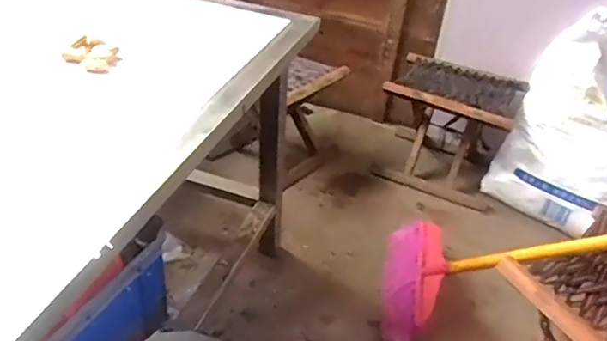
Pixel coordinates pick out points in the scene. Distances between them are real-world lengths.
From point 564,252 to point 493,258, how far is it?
0.135 metres

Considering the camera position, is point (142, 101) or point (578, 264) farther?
point (578, 264)

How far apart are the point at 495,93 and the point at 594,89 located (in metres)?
0.207

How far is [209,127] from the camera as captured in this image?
0.606 m

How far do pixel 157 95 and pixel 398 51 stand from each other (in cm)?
96.4

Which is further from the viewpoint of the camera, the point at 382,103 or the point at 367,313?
the point at 382,103

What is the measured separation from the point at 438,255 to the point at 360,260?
192 millimetres

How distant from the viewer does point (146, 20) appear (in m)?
0.754

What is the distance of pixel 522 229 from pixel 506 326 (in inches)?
12.59

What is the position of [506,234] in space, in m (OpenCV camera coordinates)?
(0.490, 0.155, 1.278)

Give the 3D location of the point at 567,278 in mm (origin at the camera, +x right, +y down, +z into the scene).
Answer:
(402, 164, 806)

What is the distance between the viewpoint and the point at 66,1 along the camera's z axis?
838 millimetres

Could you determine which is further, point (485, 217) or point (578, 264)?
point (485, 217)

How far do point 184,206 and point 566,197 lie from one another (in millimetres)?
906

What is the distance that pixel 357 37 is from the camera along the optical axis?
1413mm

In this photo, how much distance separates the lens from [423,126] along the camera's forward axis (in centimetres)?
136.3

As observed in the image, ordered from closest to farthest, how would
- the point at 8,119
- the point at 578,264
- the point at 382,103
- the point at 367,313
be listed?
the point at 8,119 → the point at 578,264 → the point at 367,313 → the point at 382,103

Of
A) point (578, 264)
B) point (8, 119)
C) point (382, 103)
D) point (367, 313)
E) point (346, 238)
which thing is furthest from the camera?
point (382, 103)

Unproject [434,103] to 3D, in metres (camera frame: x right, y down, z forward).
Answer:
(0.297, -0.152, 1.203)

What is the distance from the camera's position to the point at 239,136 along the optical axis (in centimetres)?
144.9

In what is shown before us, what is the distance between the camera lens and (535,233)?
1.271m

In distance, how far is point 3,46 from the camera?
68.8 centimetres

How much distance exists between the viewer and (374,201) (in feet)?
4.346
